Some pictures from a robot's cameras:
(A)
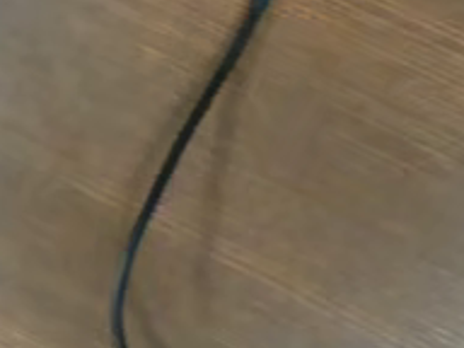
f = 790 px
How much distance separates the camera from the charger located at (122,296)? around 298 millimetres
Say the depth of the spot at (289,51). around 272 millimetres
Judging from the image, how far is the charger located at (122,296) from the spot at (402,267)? around 104 millimetres
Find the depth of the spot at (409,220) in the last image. around 274 millimetres
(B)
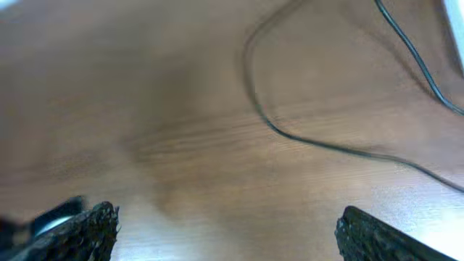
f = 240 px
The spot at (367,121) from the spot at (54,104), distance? around 549 millimetres
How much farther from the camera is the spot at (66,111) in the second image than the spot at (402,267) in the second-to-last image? 175 millimetres
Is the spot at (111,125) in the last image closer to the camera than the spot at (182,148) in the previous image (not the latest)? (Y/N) N
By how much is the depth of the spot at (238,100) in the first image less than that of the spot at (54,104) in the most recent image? 186 millimetres
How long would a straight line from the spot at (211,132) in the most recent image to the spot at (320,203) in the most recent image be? around 176 millimetres
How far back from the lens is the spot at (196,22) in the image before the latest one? around 276 millimetres
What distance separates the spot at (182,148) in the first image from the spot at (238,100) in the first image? around 27 millimetres
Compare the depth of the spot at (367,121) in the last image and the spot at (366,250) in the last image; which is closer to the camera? the spot at (366,250) in the last image
